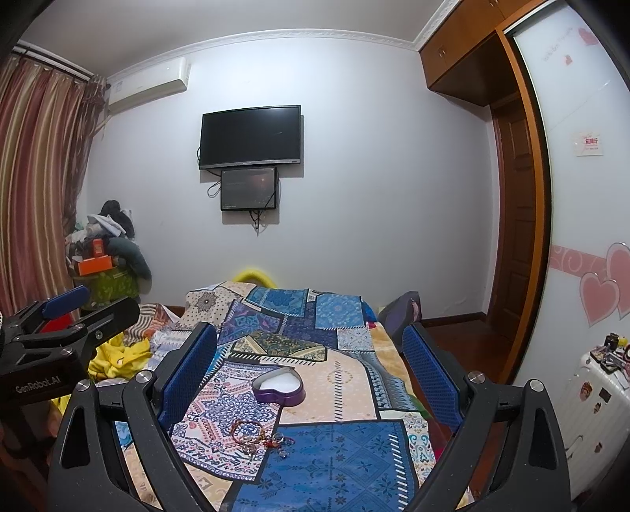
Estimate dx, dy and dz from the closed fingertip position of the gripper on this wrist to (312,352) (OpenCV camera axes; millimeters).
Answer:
(11, 196, 459)

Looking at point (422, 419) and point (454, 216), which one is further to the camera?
point (454, 216)

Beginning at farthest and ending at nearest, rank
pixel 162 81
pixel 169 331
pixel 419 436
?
pixel 162 81 > pixel 169 331 > pixel 419 436

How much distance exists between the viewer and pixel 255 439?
303 mm

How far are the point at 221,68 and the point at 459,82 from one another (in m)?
1.881

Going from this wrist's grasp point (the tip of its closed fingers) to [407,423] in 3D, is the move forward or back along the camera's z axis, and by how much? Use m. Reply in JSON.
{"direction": "forward", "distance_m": 0.176}

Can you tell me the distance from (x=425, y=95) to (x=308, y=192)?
1.316 meters

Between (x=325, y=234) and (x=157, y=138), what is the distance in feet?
5.152

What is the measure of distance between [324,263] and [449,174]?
1238 mm

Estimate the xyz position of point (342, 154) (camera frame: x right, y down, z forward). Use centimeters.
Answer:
(24.9, -74.3, 157.8)

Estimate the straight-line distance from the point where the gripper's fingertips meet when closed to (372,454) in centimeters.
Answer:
27.5

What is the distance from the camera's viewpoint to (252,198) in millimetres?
1558

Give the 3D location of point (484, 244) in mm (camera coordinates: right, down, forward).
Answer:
(1559, -139, 1719)

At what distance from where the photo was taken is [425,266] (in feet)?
5.719

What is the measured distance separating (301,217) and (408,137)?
103.1cm

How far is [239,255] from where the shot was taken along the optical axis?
5.584 feet

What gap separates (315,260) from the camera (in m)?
1.716

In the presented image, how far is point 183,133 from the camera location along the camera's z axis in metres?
1.517

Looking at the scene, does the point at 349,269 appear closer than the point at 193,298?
No

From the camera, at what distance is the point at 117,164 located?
5.006 ft

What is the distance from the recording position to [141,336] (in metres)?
0.924

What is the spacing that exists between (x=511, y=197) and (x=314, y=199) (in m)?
1.626

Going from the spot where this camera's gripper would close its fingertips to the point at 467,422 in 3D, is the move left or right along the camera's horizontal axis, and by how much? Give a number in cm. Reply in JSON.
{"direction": "right", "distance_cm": 5.1}

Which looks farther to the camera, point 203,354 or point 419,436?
point 419,436

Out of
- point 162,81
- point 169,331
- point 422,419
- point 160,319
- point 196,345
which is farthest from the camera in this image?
point 162,81

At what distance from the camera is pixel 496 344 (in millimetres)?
1447

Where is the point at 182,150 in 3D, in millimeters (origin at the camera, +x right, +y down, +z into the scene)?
(-950, -841, 1545)
